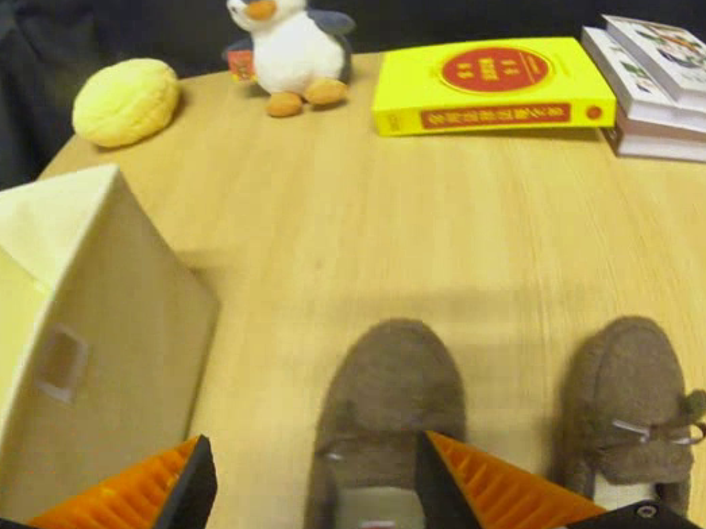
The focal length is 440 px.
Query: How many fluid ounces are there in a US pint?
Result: There are 16 US fluid ounces in a US pint.
Query: I'm wondering how far the plush penguin at pixel (289, 45) is from the storage box at pixel (37, 347). [meters]
Result: 0.492m
Query: How much distance separates the camera from the spot at (589, 213), in meters?
Result: 0.368m
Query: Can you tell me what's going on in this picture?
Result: A gripper with orange fingers is over a light wooden table with a pair of brown shoes, a pale box, a plush penguin, a round yellow object, a thick yellow book and a stack of other books.
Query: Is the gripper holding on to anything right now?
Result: No, the gripper doesn't appear to be holding anything.
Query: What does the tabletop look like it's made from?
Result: Light-coloured wood or wood laminate
